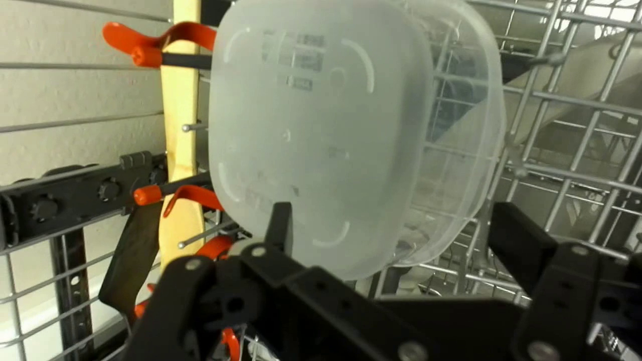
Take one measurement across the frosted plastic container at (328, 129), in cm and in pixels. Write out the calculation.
Physical size ≈ 16.5 cm
Opposite edges: (209, 139), (498, 139)
Apparent size = 498 − 209 = 289 px
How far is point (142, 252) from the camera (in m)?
0.348
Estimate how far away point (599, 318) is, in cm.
11.4
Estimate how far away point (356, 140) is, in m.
0.167
